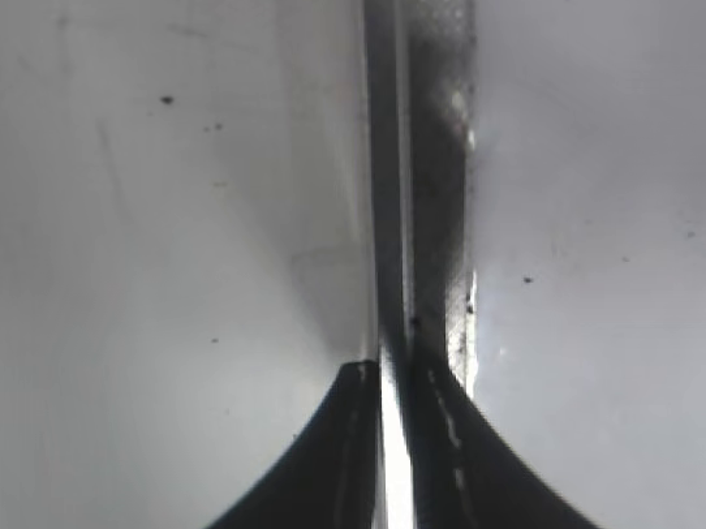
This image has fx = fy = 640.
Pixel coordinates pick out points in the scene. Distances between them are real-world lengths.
Input: Any idea how far pixel (x=358, y=414) is from pixel (x=354, y=259)?
Output: 29 millimetres
Input: From the camera, how far is pixel (x=69, y=356)?
Output: 118 millimetres
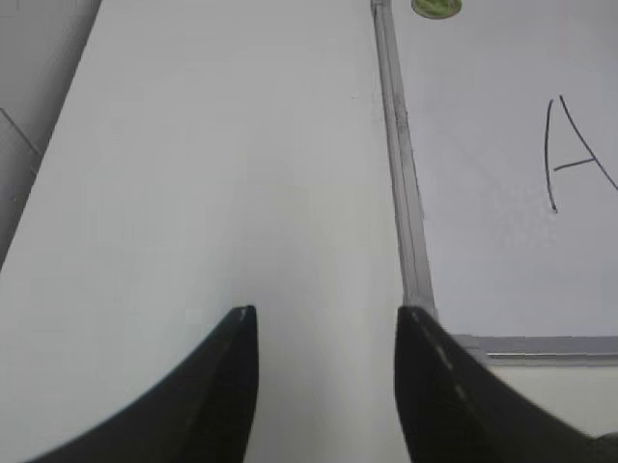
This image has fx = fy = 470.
Input: Any idea how far pixel (x=226, y=194) is from pixel (x=356, y=184)?
Output: 114 millimetres
Input: From the camera, how far is pixel (x=356, y=184)?
Output: 411 millimetres
